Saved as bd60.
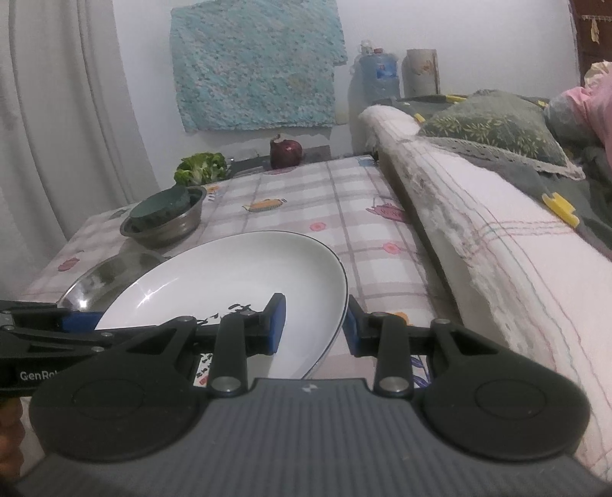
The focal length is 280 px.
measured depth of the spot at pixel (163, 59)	169.2 cm
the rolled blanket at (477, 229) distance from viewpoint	23.2 cm
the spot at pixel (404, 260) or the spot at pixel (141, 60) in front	the spot at pixel (404, 260)
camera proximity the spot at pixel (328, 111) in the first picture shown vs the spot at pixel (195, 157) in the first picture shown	the spot at pixel (195, 157) in the first picture shown
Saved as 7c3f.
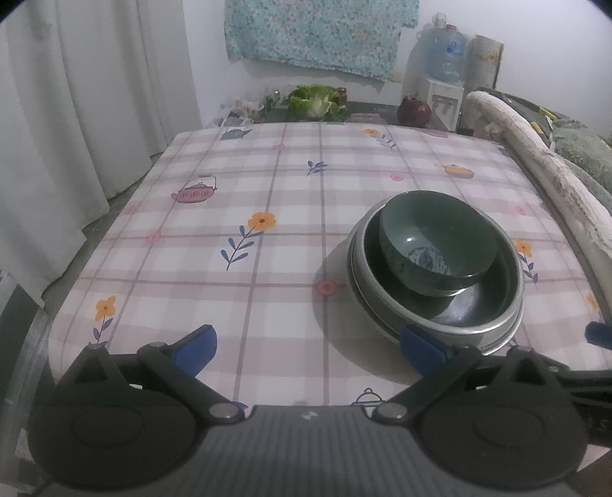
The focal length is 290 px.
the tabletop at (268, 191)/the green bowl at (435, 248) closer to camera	the green bowl
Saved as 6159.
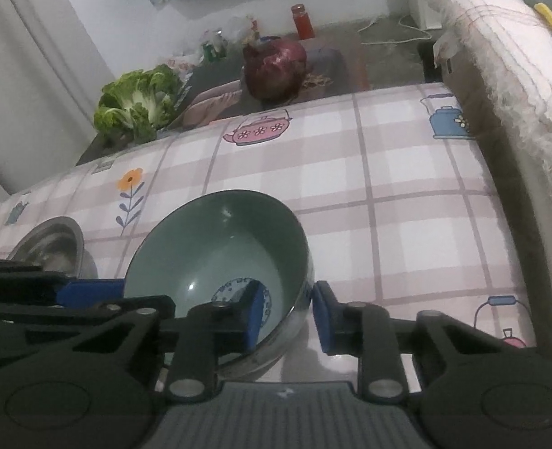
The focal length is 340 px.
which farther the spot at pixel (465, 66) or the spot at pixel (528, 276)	the spot at pixel (465, 66)
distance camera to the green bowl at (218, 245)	20.0 cm
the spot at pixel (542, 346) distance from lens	14.7 cm
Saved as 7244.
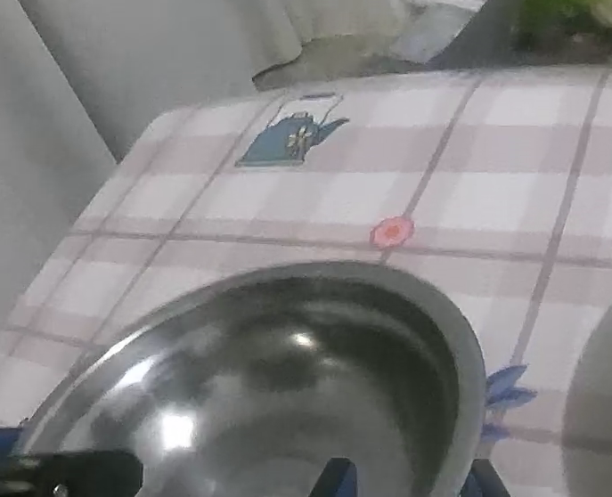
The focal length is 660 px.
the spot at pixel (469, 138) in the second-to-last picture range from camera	24.6 cm
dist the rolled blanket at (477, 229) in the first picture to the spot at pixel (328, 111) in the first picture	199.6 cm
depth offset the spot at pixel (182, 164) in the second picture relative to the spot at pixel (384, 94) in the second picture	-139.1 cm
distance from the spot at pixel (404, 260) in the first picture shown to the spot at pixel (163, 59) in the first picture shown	234.3 cm
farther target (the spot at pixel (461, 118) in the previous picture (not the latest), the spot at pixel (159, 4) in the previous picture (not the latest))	the spot at pixel (159, 4) in the previous picture (not the latest)
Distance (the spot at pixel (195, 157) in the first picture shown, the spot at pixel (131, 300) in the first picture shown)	70.1 cm
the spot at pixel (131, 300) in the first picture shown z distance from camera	17.7 cm
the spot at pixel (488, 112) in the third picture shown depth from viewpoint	25.2 cm
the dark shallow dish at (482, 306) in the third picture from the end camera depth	23.7 cm
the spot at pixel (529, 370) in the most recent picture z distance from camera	21.8 cm
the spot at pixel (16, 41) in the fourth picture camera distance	110.3 cm
